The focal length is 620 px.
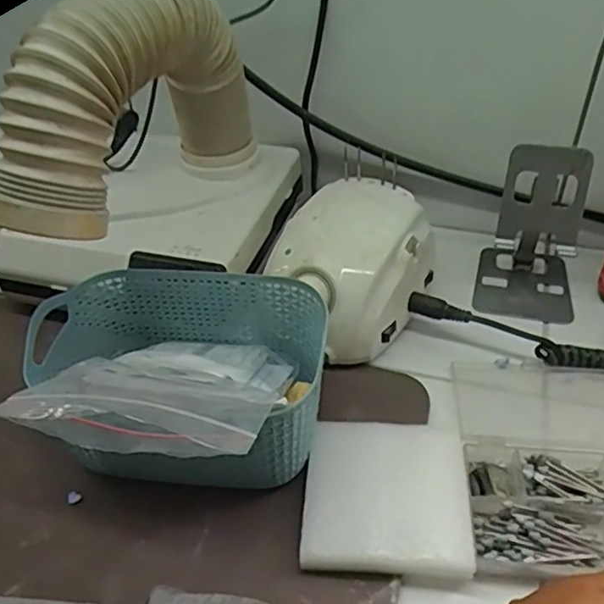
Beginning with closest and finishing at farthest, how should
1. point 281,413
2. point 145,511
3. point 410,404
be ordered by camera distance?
point 281,413 < point 145,511 < point 410,404

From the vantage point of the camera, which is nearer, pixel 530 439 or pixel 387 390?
pixel 530 439

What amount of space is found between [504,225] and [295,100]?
0.20m

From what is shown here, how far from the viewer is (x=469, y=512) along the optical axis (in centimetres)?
34.4

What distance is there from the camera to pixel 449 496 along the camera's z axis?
34.9 centimetres

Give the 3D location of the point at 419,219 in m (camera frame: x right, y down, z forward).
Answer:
(0.090, -0.062, 0.478)

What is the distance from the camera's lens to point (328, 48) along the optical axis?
515mm

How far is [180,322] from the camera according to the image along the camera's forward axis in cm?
43.2

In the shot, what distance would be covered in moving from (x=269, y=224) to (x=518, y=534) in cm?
30.1

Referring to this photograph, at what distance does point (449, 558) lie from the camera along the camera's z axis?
0.32 m

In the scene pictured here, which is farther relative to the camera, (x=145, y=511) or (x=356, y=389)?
(x=356, y=389)

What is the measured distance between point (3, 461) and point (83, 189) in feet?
0.67

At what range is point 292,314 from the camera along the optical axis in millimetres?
414

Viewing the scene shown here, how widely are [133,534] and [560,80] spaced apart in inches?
22.29

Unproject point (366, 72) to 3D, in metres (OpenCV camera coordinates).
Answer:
(0.056, -0.200, 0.552)

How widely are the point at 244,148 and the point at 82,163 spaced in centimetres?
20.2

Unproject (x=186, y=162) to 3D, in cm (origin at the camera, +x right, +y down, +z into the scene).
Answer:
(-9.5, -11.5, 52.0)

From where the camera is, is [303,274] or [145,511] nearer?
[145,511]

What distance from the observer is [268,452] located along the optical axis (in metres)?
0.34

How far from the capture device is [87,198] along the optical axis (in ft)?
1.10

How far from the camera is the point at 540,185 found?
18.79 inches

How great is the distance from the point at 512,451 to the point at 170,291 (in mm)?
242

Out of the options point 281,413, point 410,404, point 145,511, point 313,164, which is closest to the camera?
point 281,413
